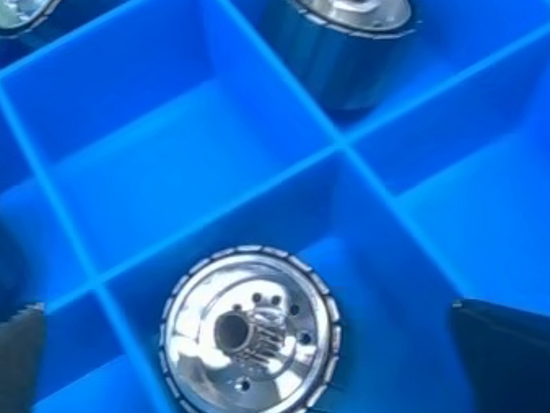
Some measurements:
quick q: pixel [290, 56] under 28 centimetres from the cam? yes
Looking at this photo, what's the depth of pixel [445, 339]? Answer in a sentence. It's 12.4 centimetres away.
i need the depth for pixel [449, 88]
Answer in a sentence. I'd estimate 13.0 centimetres.
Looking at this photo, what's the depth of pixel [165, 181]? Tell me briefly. About 15.7 centimetres.
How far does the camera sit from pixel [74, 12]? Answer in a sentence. It's 15.8 centimetres away.
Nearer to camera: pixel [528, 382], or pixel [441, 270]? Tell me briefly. Looks like pixel [528, 382].
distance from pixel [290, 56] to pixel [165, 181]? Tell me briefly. About 4.2 centimetres apart.
